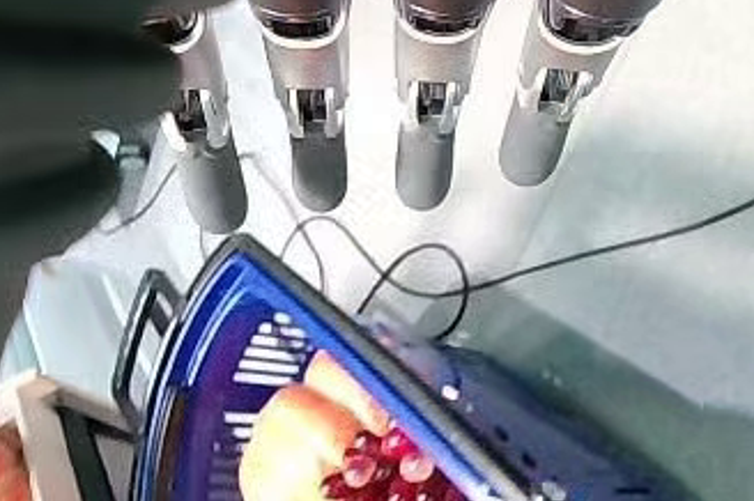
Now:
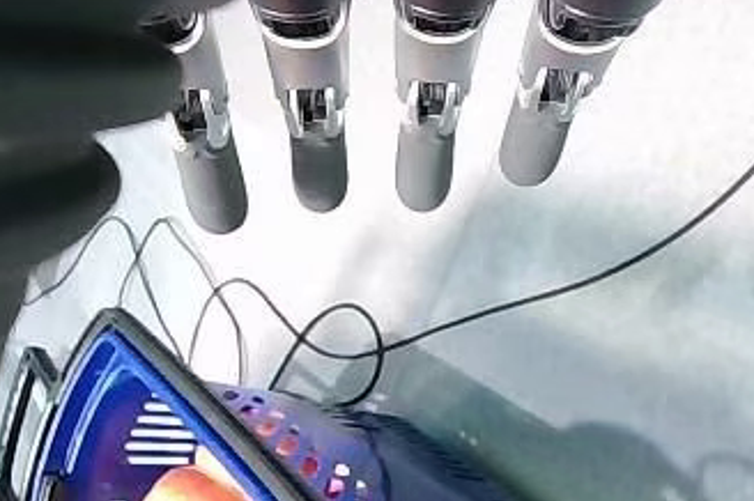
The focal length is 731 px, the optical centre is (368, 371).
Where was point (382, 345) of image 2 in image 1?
[468, 285]
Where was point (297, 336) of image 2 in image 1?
[381, 274]
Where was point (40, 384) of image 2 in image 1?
[160, 304]
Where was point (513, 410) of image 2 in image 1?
[601, 351]
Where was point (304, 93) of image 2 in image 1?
on the gripper
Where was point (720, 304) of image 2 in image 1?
out of view
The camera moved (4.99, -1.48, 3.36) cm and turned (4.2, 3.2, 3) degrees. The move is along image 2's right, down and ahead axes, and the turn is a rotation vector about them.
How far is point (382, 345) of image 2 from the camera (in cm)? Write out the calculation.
In image 1: (468, 285)
Lens distortion: small
Without the rotation = (468, 285) rotated by (-4.2, -3.2, -3) degrees = (423, 335)
Shift in x = 423 − 382 = 41 px
Pixels from centre = 423 − 368 = 55 px
Depth = (focal length × move right − pixels from centre × move ahead) ÷ shift = (731 × 4.99 − 55 × 3.36) ÷ 41 = (3647.69 − 184.8) ÷ 41 = 3462.89 ÷ 41 = 84.5 cm
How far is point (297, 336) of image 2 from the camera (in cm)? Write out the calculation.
In image 1: (381, 274)
Lens distortion: small
Without the rotation = (381, 274) rotated by (-4.2, -3.2, -3) degrees = (337, 329)
Shift in x = 337 − 297 = 40 px
Pixels from centre = 337 − 368 = -31 px
Depth = (focal length × move right − pixels from centre × move ahead) ÷ shift = (731 × 4.99 − (-31) × 3.36) ÷ 40 = (3647.69 − (-104.16)) ÷ 40 = 3751.85 ÷ 40 = 93.8 cm
